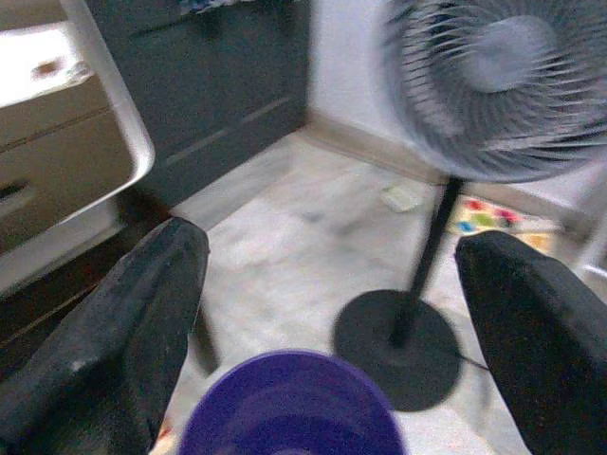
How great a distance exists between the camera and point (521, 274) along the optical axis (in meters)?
0.074

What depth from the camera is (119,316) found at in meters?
0.061

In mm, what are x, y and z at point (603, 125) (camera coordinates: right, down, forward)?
(267, -88, 340)

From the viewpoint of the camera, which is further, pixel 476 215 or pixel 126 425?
pixel 476 215

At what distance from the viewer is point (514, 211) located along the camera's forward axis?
3.672ft

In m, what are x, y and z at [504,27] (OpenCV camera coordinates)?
(0.177, -0.174, 0.336)

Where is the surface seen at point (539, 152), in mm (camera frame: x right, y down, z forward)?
(231, -71, 373)

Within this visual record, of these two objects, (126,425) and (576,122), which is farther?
(576,122)

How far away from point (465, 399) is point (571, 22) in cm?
68.5

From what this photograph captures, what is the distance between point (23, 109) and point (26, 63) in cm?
4.0

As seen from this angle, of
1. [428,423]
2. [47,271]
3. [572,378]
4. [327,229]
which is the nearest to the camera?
[572,378]

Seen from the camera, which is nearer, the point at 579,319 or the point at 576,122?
the point at 579,319

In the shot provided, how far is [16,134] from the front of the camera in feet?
1.137

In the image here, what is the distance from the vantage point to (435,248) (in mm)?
629

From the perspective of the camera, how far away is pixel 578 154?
0.355m

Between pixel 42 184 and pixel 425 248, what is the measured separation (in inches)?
20.99

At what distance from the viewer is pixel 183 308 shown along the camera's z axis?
0.269 feet

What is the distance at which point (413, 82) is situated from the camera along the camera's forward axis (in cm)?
40.7

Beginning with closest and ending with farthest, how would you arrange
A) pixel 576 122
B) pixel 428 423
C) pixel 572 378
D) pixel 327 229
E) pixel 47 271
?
pixel 572 378
pixel 576 122
pixel 47 271
pixel 428 423
pixel 327 229

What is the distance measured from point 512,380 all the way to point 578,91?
36.0cm

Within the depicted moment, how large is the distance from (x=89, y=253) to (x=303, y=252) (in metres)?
0.605

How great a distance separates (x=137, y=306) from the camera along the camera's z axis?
0.064 metres

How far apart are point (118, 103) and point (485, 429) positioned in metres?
0.808
